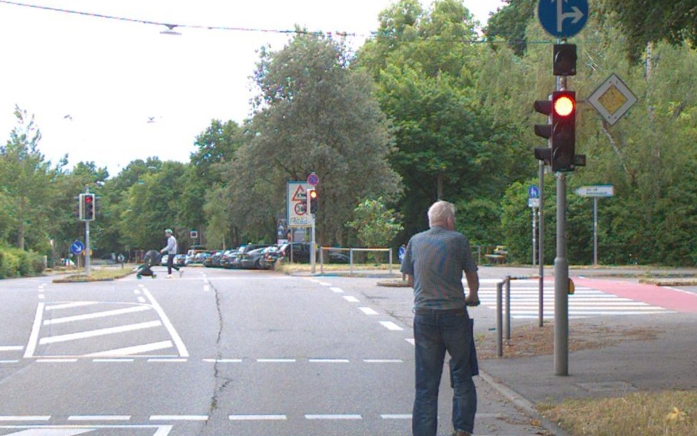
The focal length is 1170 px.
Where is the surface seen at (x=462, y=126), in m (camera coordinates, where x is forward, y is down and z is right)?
(62.59, -4.67, 6.08)

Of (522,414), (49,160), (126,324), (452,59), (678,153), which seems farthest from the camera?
(452,59)

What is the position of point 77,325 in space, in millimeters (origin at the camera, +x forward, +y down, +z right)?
(20507, 1786, -4714)

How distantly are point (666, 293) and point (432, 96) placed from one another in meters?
34.1

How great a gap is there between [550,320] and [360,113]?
1306 inches

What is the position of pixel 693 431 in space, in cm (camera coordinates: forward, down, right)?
(795, 139, 237)

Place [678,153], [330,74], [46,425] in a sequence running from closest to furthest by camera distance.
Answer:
[46,425], [678,153], [330,74]

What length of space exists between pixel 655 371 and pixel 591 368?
92 centimetres

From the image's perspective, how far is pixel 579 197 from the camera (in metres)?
45.2

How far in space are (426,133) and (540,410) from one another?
5179cm

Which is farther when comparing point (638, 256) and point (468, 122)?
point (468, 122)

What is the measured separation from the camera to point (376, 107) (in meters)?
53.0

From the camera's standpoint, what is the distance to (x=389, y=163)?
54490 mm

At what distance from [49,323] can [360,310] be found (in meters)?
6.28

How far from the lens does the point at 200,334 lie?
61.4 feet

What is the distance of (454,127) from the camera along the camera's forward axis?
207ft

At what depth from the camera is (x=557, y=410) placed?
400 inches

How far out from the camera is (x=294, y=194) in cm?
5479

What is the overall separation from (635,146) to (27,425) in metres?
37.0

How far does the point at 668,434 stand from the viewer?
801cm

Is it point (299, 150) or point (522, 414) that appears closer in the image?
point (522, 414)

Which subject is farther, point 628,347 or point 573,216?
point 573,216

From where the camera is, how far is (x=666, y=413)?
868cm
